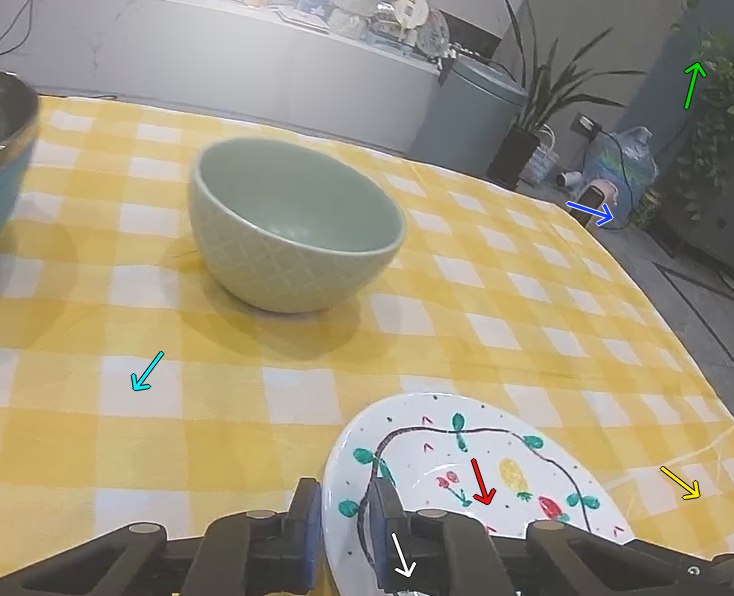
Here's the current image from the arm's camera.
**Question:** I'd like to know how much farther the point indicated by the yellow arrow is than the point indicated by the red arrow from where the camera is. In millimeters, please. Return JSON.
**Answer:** {"result_mm": 84}

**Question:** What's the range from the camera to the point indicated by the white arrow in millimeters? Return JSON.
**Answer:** {"result_mm": 94}

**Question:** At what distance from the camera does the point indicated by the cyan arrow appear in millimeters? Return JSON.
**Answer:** {"result_mm": 180}

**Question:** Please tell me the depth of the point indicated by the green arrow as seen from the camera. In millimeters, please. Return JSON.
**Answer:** {"result_mm": 1915}

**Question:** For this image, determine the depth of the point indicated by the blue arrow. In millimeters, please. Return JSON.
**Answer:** {"result_mm": 2092}

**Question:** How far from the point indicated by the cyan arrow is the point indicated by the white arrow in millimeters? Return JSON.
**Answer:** {"result_mm": 128}

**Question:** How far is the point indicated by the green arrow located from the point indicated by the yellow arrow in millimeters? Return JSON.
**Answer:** {"result_mm": 2407}

